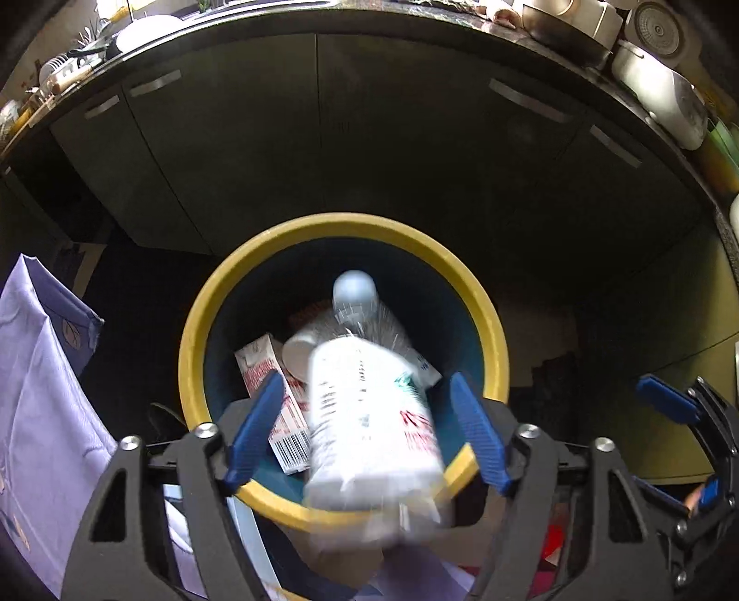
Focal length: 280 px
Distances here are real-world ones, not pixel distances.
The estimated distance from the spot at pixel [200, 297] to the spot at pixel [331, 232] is 11.5 centimetres.
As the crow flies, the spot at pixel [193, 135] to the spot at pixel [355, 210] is 39.0 centimetres.
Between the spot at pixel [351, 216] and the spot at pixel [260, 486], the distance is 20.8 centimetres.
